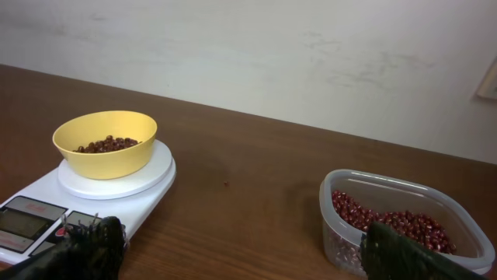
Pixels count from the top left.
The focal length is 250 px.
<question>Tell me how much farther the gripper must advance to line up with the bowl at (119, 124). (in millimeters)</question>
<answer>around 278 mm</answer>
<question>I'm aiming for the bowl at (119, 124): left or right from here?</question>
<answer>left</answer>
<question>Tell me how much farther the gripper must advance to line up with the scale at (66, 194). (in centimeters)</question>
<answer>around 17.3 cm</answer>
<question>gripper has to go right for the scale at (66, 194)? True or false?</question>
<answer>false</answer>
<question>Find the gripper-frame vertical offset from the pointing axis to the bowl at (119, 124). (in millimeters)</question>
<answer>63 mm down</answer>
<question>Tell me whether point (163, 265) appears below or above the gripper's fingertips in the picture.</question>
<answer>below</answer>
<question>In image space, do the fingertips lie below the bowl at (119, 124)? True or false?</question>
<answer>true</answer>
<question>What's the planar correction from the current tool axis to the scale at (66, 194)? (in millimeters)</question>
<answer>218 mm to the left; 113 mm down</answer>
